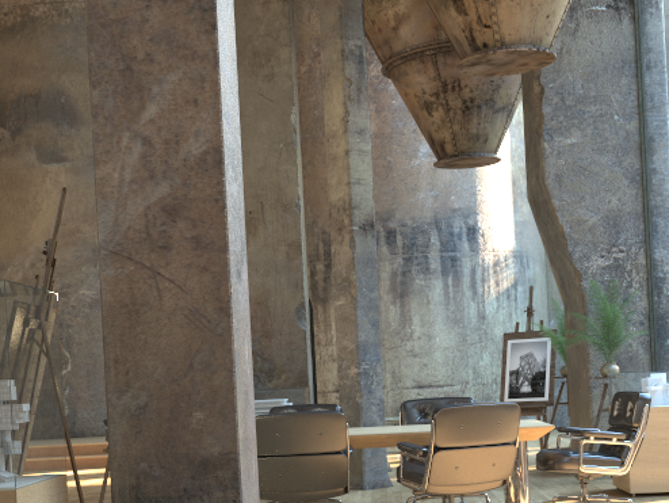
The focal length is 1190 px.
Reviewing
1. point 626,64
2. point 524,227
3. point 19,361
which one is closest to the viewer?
point 626,64

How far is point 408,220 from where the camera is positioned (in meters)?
19.0

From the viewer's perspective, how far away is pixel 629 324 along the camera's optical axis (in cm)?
1177

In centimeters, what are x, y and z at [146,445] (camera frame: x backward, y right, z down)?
(-542, -87, 90)

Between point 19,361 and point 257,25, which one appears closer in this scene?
point 257,25

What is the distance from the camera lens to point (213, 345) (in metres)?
5.46

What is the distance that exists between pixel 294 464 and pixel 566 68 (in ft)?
19.9

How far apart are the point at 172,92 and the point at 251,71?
721 centimetres

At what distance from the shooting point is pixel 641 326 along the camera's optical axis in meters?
11.8

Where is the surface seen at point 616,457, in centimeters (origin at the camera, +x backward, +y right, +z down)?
(-817, 193, 141)

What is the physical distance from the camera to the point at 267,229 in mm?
12533

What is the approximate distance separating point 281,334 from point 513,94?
14.8 ft

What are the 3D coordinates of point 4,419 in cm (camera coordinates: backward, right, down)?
(-2853, -809, 410)

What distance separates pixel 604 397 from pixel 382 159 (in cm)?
866

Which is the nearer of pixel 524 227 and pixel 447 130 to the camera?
pixel 447 130

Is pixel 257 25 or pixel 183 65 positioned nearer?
pixel 183 65

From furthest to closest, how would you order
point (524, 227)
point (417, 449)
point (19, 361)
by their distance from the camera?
1. point (19, 361)
2. point (524, 227)
3. point (417, 449)

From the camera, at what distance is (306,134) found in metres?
19.6

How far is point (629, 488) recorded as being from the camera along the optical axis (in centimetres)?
968

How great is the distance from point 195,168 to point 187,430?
1208 mm

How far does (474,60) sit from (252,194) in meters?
3.25

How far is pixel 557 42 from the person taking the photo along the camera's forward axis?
12.1 m

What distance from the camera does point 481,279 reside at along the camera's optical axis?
1918 cm
